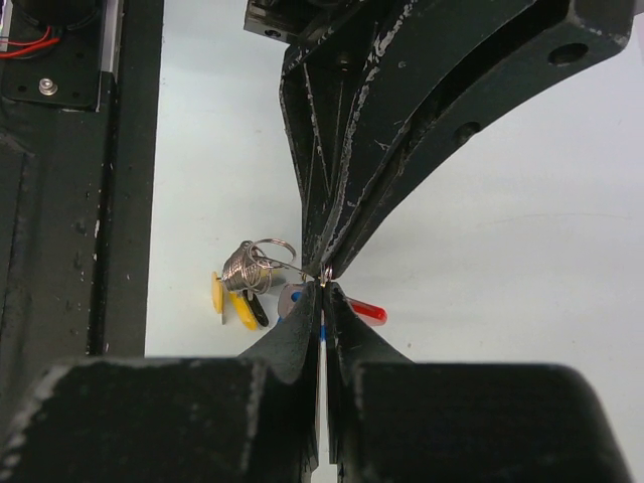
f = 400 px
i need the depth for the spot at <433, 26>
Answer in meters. 0.085 m
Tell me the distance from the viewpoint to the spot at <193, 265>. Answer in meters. 0.357 m
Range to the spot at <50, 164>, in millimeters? 334 mm
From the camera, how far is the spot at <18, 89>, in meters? 0.335 m
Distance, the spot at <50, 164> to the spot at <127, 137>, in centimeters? 6.7 cm
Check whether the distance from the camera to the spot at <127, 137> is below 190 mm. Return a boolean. false
